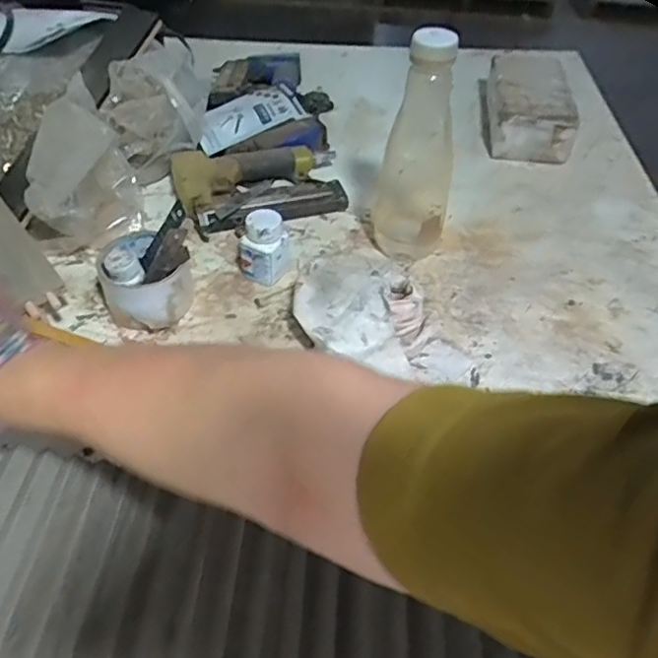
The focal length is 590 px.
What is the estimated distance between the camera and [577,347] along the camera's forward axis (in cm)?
56.9

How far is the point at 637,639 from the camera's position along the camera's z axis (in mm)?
151

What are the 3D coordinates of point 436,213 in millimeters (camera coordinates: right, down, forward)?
(116, -124, 631)

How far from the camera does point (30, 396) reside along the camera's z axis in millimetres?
319

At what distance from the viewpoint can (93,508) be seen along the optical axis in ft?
1.203

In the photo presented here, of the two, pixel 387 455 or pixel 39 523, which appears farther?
pixel 39 523

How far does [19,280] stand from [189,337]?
0.166m

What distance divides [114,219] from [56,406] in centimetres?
41.5

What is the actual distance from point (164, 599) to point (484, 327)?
39.6 centimetres

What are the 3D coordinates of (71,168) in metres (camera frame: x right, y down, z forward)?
(-0.269, -0.167, 0.614)

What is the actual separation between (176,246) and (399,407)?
0.409 meters

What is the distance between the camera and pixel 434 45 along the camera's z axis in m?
0.521

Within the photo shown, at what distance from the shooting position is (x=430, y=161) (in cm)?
60.5

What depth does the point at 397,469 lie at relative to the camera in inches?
7.76

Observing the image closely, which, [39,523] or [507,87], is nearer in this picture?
[39,523]

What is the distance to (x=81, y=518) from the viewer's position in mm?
364

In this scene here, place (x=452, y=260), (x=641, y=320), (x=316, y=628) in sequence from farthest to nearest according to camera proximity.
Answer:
(x=452, y=260) > (x=641, y=320) > (x=316, y=628)

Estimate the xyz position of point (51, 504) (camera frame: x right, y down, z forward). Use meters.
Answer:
(-0.175, 0.111, 0.370)

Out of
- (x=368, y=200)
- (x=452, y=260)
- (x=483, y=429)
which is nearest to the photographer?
(x=483, y=429)

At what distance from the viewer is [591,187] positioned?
0.807 meters

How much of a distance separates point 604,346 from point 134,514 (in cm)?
45.3

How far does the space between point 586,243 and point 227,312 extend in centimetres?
41.6

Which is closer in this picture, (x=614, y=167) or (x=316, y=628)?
(x=316, y=628)
